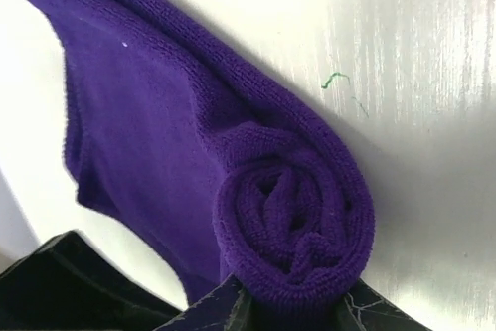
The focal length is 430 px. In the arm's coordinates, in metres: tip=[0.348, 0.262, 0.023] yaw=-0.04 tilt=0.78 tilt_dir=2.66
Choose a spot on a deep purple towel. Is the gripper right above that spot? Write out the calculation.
Deep purple towel: at (153, 141)
Going straight down, the gripper lands at: (326, 234)
Error right in the picture ≈ -0.089 m
Error up in the picture ≈ 0.015 m
Picture right, in the arm's axes = (cos(yaw), sin(yaw)) = (cos(-0.04), sin(-0.04)) = (0.999, -0.040)
Picture up, in the arm's axes = (-sin(yaw), cos(yaw)) = (0.040, 0.999)
Move = error right * picture right + error up * picture up = -0.089 * (0.999, -0.040) + 0.015 * (0.040, 0.999) = (-0.088, 0.019) m
Target = tip + move = (0.348, 0.262) + (-0.088, 0.019) = (0.260, 0.281) m
Distance to move = sqrt((-0.088)^2 + 0.019^2) = 0.090 m
Lined up (within 0.02 m)? 0.090 >= 0.02, so no
